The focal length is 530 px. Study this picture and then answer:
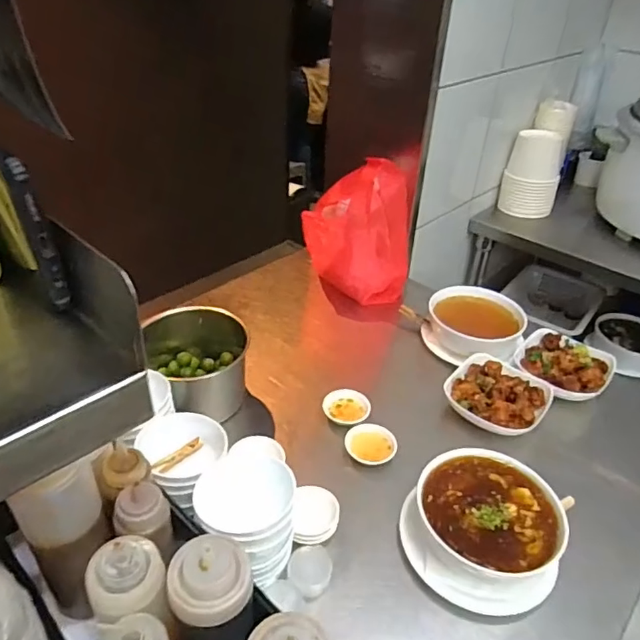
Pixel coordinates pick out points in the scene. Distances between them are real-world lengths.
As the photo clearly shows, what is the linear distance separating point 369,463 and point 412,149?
62.7cm

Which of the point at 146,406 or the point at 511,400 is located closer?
the point at 146,406

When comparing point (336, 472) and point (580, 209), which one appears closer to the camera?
point (336, 472)

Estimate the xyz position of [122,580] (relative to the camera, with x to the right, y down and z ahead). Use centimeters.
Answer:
(-15.2, 20.1, 40.6)

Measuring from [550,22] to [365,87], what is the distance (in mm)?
576

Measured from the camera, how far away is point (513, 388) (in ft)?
2.75

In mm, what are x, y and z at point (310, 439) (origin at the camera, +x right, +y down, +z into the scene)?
(-15, 183, 807)

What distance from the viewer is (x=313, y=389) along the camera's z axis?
2.909 ft

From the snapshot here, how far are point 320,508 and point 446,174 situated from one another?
40.05 inches

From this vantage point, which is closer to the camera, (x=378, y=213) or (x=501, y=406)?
(x=501, y=406)

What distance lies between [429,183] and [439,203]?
0.06m

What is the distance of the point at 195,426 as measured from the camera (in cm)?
66.9

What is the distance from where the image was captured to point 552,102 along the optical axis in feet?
4.45

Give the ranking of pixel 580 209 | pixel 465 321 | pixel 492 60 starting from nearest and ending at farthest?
pixel 465 321
pixel 492 60
pixel 580 209

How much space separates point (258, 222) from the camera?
104.22 inches

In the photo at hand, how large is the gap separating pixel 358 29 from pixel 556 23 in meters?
0.60

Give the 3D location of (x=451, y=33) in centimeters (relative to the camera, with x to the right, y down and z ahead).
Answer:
(29.5, -64.4, 119.1)

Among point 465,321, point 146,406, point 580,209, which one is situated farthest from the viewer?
point 580,209

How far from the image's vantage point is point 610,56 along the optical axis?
4.927 feet

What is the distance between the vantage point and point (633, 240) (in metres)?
1.30

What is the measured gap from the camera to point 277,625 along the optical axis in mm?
384

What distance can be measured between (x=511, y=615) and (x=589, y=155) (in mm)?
1359

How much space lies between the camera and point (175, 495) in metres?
0.57
